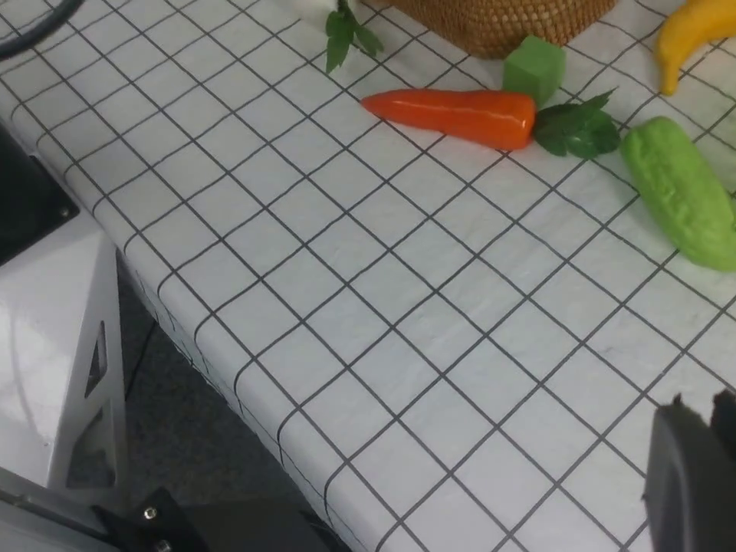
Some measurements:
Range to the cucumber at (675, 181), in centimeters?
45.6 cm.
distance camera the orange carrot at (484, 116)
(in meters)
0.514 m.
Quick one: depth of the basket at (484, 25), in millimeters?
554 mm.
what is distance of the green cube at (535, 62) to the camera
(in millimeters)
530 mm.
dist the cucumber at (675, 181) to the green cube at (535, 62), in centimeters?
15.0 cm.
